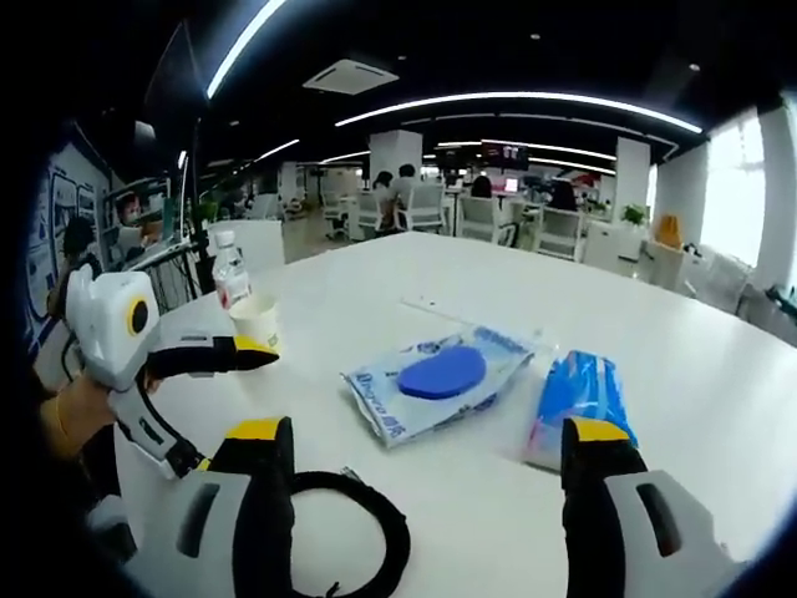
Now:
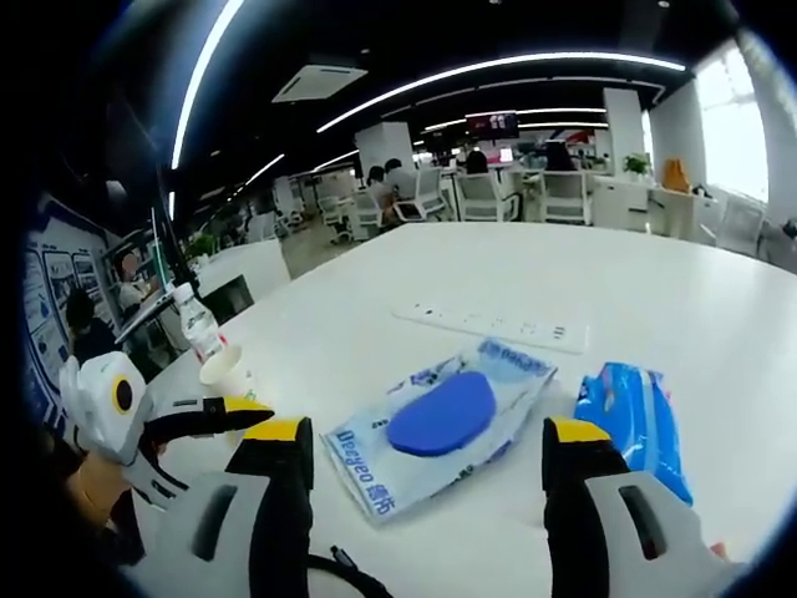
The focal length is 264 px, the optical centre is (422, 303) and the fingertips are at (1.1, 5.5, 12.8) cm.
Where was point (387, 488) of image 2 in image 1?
[398, 420]
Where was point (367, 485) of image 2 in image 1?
[382, 415]
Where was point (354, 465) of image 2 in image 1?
[371, 399]
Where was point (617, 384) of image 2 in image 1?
[578, 364]
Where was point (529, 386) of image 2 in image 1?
[512, 361]
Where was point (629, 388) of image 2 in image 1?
[588, 369]
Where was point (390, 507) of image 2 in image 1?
[400, 432]
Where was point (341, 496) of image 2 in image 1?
[358, 425]
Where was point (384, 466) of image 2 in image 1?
[394, 404]
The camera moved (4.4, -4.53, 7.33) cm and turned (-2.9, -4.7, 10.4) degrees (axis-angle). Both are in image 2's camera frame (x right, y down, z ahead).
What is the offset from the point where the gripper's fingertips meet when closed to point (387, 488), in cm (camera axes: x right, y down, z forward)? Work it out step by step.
Match in image 1: (398, 420)
Lens distortion: too large to triangulate
Estimated depth ≈ 16.8 cm
Right of the camera ≈ -2.7 cm
Down from the camera ≈ 14.5 cm
From the fingertips = (right, down, depth) - fingertips = (-2.7, 14.5, 16.8) - (1.1, 5.5, 12.8) = (-3.8, 9.0, 4.0) cm
Would closing now pinch that exact spot? no
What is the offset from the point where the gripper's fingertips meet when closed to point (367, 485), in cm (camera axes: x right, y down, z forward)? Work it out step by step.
Match in image 1: (382, 415)
Lens distortion: too large to triangulate
Estimated depth ≈ 17.2 cm
Right of the camera ≈ -4.4 cm
Down from the camera ≈ 14.6 cm
From the fingertips = (right, down, depth) - fingertips = (-4.4, 14.6, 17.2) - (1.1, 5.5, 12.8) = (-5.5, 9.1, 4.4) cm
Would closing now pinch that exact spot? no
